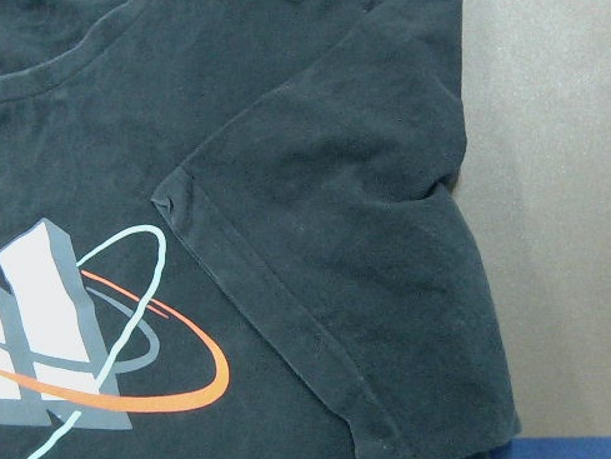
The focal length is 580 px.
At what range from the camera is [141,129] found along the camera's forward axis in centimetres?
31.9

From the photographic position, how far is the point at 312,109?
0.29m

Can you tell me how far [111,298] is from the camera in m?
0.31

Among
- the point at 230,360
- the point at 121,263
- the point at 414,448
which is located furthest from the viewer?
the point at 121,263

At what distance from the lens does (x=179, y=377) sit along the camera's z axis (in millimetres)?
288

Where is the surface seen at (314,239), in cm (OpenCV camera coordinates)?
(0.4, 0.5, 27.4)

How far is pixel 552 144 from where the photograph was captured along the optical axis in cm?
27.0

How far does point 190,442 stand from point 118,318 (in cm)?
7.5

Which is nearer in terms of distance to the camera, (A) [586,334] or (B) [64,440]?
(A) [586,334]

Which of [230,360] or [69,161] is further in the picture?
[69,161]

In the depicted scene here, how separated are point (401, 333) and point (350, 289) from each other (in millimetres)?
30

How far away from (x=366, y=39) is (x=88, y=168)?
0.553 ft

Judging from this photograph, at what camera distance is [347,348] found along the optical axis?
258 mm

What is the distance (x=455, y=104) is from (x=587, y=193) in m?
0.07

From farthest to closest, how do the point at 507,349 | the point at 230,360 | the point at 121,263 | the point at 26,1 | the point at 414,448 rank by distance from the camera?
1. the point at 26,1
2. the point at 121,263
3. the point at 230,360
4. the point at 507,349
5. the point at 414,448

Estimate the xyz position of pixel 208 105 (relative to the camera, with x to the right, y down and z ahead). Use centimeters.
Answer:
(-5.3, -6.7, 31.1)

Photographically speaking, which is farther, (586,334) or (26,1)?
(26,1)

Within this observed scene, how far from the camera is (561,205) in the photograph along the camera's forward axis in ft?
0.86

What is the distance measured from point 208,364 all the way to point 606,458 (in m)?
0.18

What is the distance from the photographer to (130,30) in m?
0.33

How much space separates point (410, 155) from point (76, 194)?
0.616 ft

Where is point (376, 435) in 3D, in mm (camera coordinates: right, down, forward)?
(30, 86, 241)

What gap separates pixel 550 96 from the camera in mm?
275
